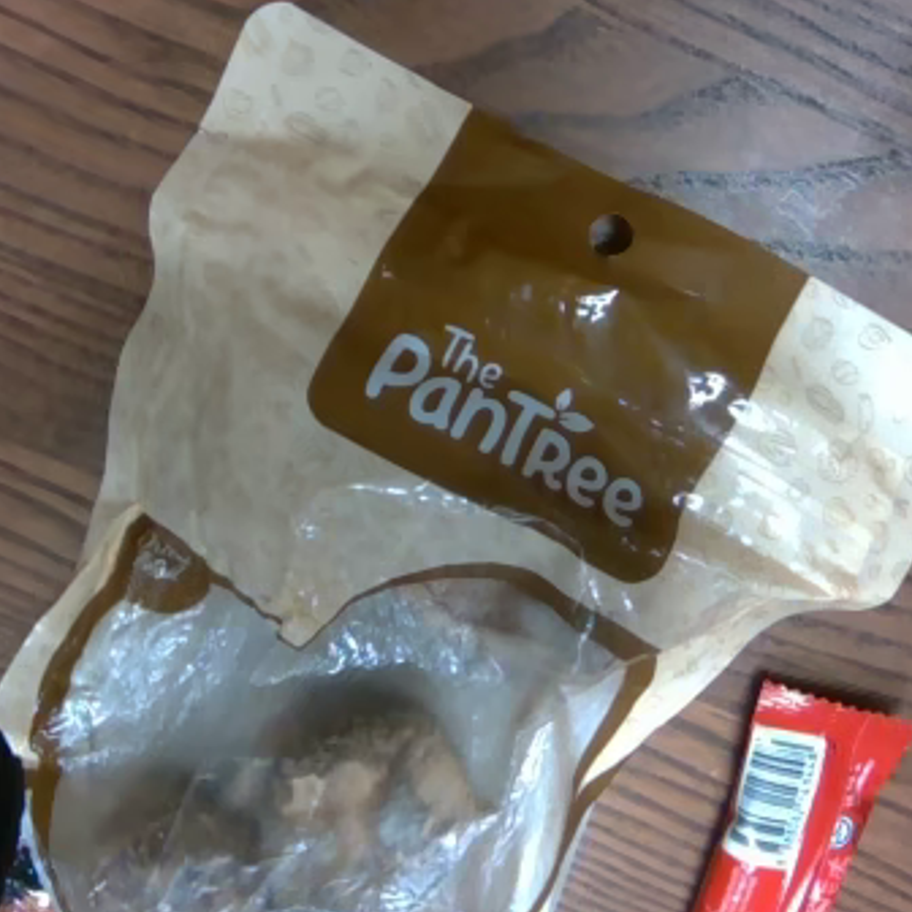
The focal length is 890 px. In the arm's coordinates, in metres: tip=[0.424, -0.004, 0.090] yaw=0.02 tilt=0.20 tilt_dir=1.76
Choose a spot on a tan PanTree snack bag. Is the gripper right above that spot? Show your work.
Tan PanTree snack bag: pixel (525, 441)
Where the gripper would land: (477, 559)
Error right in the image ≈ 0.008 m
Error up in the image ≈ 0.022 m
Image right, in the arm's axes = (cos(yaw), sin(yaw)) = (cos(0.02), sin(0.02)) = (1.000, 0.020)
Image up, in the arm's axes = (-sin(yaw), cos(yaw)) = (-0.020, 1.000)
Move = error right · image right + error up · image up = 0.008 · (1.000, 0.020) + 0.022 · (-0.020, 1.000) = (0.008, 0.022) m
Target = tip + move = (0.424, -0.004) + (0.008, 0.022) = (0.432, 0.018) m
Length of the move = √(0.008² + 0.022²) = 0.023 m
Lined up (within 0.02 m)? 0.023 ≥ 0.02, so no
